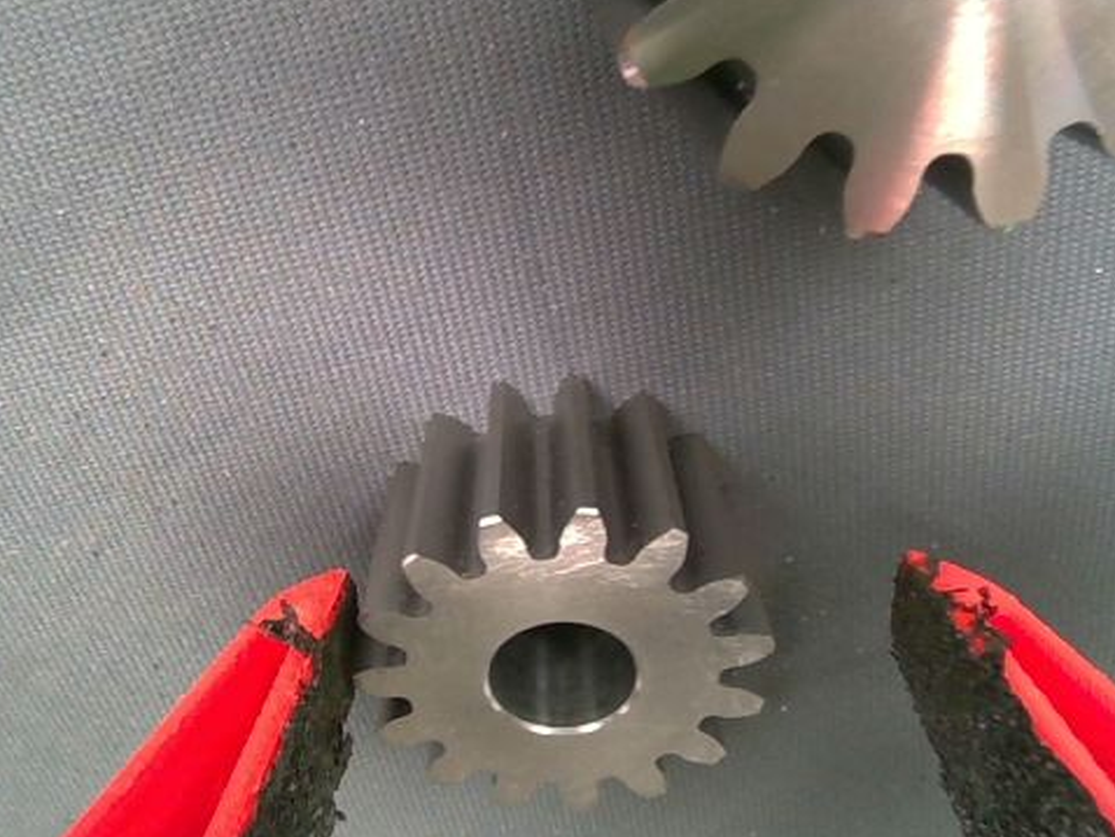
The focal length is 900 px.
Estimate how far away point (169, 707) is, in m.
0.126
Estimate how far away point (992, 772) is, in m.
0.075
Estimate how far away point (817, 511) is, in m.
0.113
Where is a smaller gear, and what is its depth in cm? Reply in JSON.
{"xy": [570, 642], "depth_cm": 9.4}
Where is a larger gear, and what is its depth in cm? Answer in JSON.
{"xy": [910, 10], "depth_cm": 5.8}
